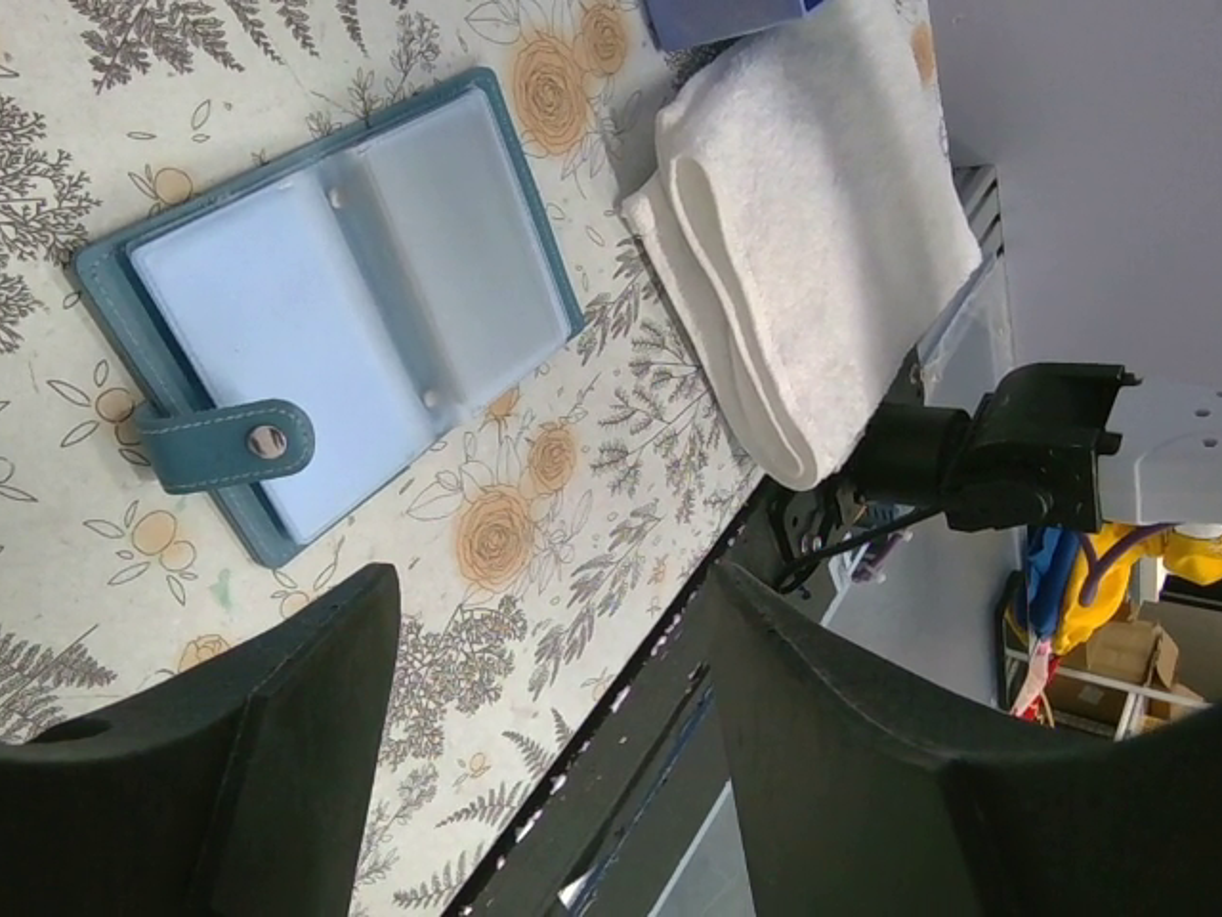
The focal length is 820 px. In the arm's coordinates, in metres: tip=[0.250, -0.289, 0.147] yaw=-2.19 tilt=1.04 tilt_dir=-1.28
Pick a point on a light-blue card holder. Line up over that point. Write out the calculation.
Light-blue card holder: at (329, 304)
Where the gripper would land: (236, 493)
Offset right in the image: about 0.027 m
Offset up in the image: about 0.055 m
Image right, in the arm's axes = (cos(yaw), sin(yaw)) = (cos(-2.19), sin(-2.19)) = (-0.580, -0.814)
Image up, in the arm's axes = (-sin(yaw), cos(yaw)) = (0.814, -0.580)
Move = offset right * image right + offset up * image up = 0.027 * (-0.580, -0.814) + 0.055 * (0.814, -0.580) = (0.029, -0.054) m
New position = tip + move = (0.250, -0.289) + (0.029, -0.054) = (0.279, -0.343) m
Distance to move = sqrt(0.029^2 + (-0.054)^2) = 0.061 m
Lined up already (within 0.02 m)? 0.061 >= 0.02, so no
